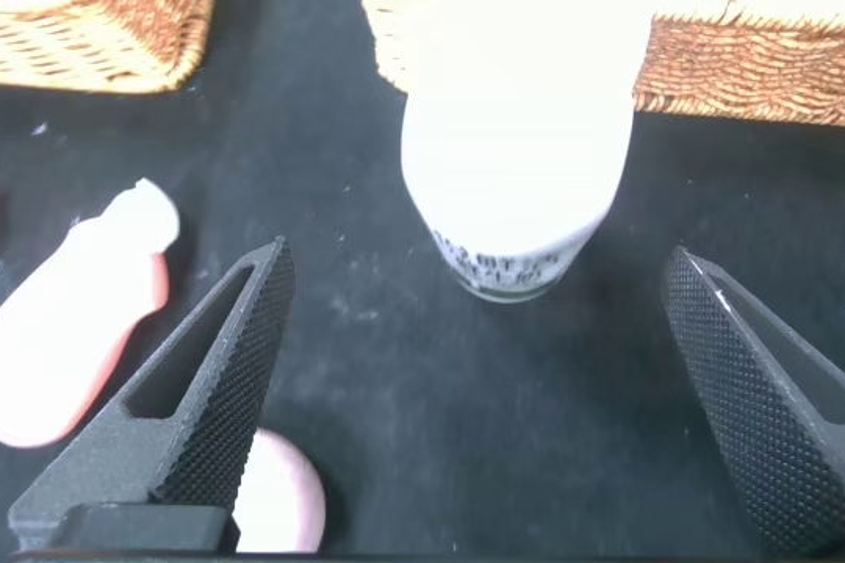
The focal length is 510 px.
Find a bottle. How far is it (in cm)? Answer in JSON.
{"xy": [30, 369], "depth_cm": 21.1}
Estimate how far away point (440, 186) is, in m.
0.116
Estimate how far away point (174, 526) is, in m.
0.063
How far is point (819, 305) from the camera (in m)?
0.200
